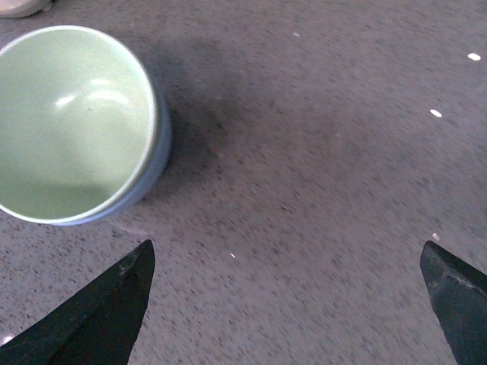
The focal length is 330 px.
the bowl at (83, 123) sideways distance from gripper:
Left: 6.2 inches
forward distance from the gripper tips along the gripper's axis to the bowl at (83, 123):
7.4 inches
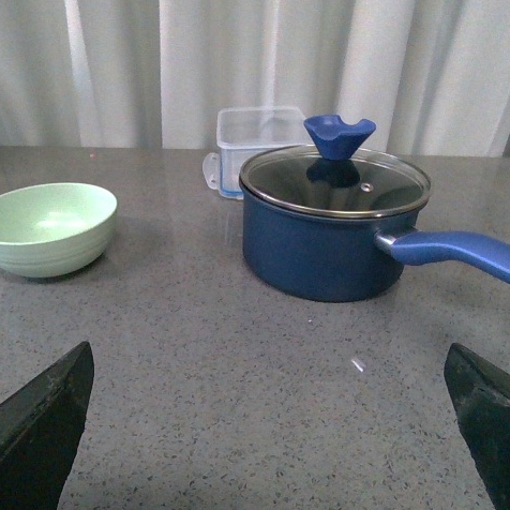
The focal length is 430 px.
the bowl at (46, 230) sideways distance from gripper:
Left: 8.1 inches
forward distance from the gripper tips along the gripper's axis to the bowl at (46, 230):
13.4 inches
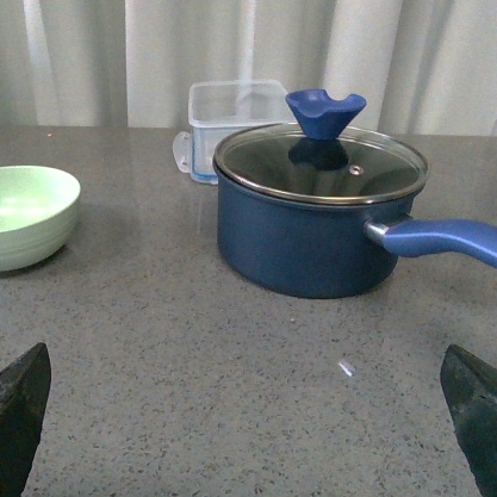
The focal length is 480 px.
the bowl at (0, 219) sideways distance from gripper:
Left: 8.0 inches
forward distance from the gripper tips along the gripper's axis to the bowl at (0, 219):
13.4 inches
